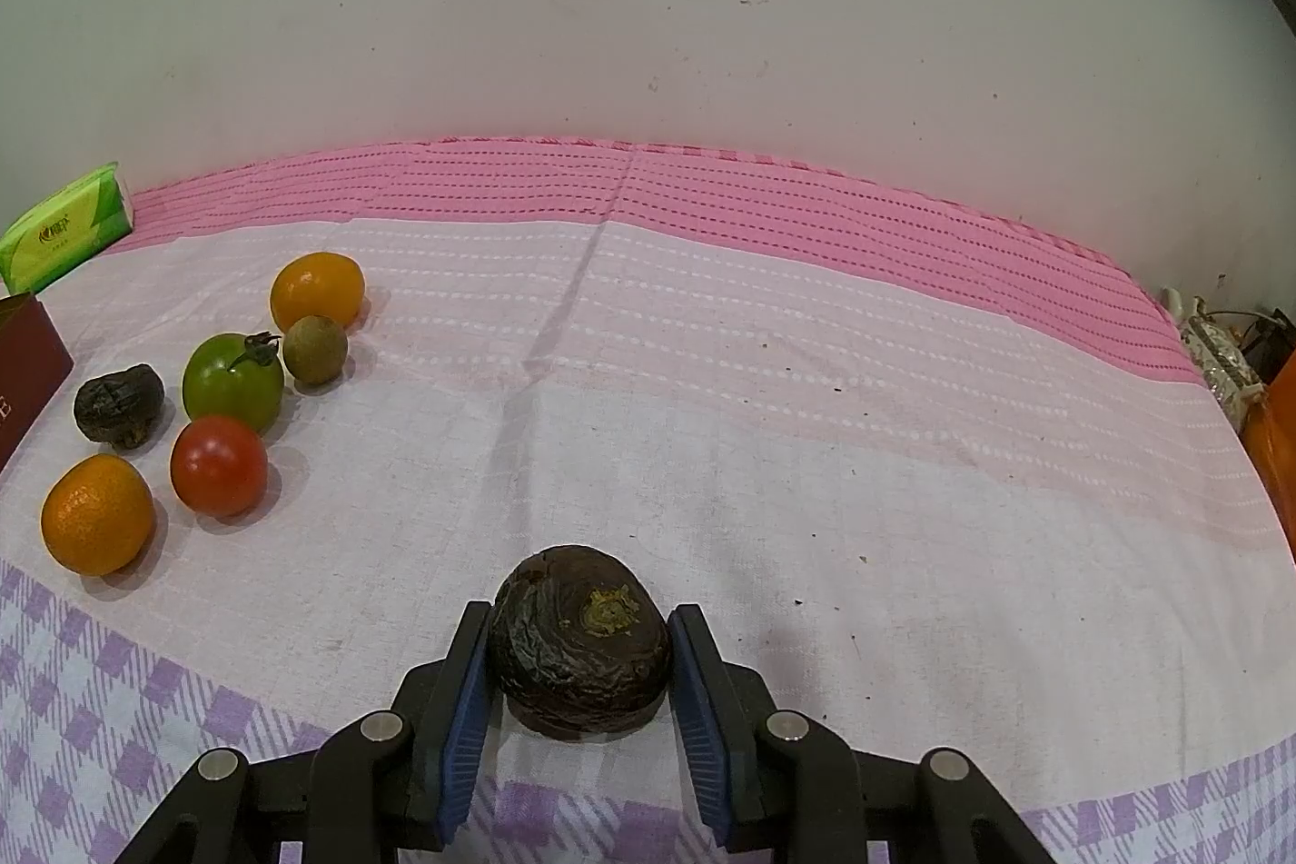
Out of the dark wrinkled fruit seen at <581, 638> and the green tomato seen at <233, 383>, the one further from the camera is the green tomato.
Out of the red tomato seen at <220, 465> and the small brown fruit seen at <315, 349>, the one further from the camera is the small brown fruit.
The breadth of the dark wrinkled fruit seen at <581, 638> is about 3.5 cm.
